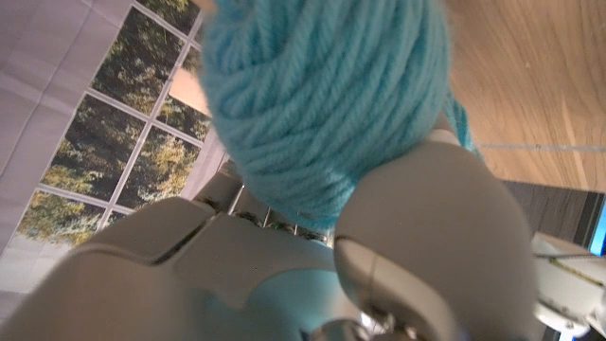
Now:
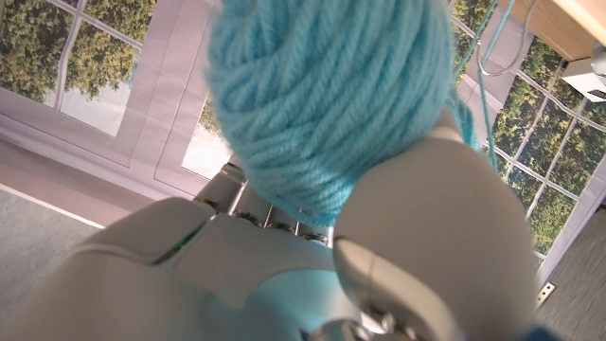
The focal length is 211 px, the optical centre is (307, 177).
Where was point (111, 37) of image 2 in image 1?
out of view
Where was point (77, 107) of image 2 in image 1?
out of view
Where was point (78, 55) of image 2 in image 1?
out of view
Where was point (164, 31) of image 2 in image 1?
out of view
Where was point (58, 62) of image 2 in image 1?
out of view
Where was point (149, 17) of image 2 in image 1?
out of view
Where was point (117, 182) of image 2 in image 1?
out of view
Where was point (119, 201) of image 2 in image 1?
out of view
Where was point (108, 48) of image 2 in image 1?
out of view
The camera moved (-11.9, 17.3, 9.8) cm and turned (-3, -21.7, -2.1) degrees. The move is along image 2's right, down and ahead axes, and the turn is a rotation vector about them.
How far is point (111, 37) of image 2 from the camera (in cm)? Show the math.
In image 1: out of view, so can't triangulate
Depth by eye ~ 44.8 cm
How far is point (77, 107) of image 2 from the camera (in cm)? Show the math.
In image 1: out of view, so can't triangulate
Depth by eye ~ 46.9 cm
